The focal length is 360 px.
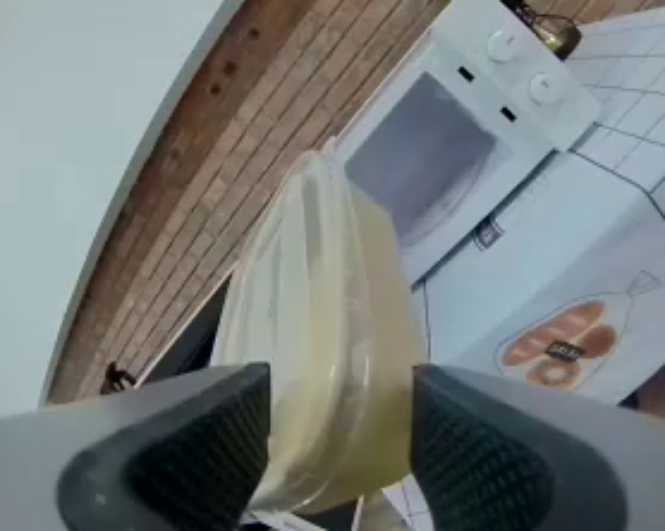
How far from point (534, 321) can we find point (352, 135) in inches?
12.93

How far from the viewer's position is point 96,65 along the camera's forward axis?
779 millimetres

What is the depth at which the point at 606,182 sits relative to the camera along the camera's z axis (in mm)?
337

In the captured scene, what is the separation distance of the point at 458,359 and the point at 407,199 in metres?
0.282

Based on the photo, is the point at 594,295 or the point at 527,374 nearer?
the point at 594,295

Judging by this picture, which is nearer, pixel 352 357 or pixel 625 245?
pixel 352 357

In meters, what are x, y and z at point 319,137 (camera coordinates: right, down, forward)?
(-0.036, -0.343, 0.930)

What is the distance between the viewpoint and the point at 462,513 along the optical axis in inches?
3.67

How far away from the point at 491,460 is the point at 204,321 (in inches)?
12.93

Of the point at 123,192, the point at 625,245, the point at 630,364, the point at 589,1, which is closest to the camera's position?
the point at 625,245

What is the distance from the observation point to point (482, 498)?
84mm

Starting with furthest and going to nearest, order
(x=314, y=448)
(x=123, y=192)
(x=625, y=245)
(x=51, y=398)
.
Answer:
(x=51, y=398) → (x=123, y=192) → (x=625, y=245) → (x=314, y=448)

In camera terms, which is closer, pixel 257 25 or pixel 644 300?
pixel 644 300

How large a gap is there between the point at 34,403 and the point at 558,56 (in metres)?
2.781

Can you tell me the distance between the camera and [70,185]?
97.8 cm

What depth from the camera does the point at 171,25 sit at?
712mm

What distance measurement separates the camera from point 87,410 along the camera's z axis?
0.246 ft

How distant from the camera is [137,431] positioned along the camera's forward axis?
0.069m

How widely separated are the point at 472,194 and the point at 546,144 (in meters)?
0.127

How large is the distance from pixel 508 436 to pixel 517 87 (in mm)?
444

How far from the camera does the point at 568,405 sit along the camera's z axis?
8.2 centimetres

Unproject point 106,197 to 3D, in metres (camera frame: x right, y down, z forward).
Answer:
(-0.690, -0.186, 0.983)

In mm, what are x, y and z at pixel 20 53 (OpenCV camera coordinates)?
(-982, -609, 785)
